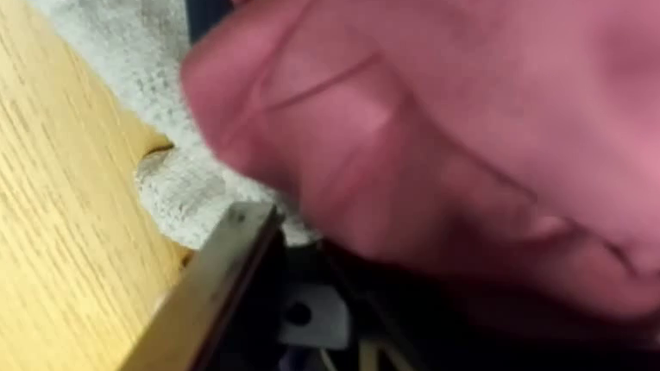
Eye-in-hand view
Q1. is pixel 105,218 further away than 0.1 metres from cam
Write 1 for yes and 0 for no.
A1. 1

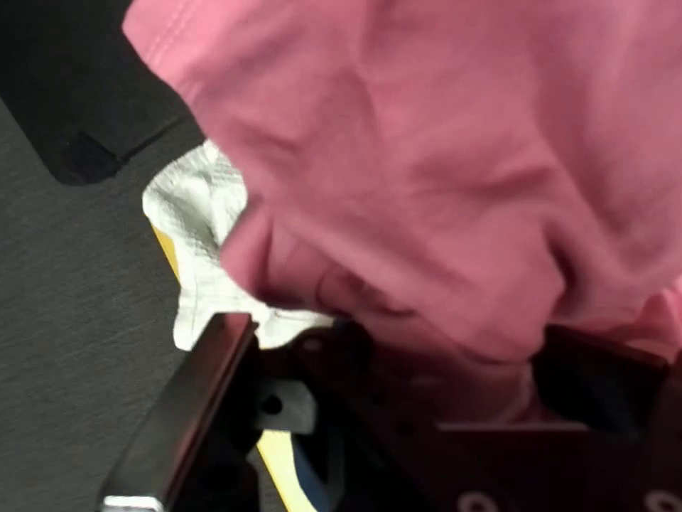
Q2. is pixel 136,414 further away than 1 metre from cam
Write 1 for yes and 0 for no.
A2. 1

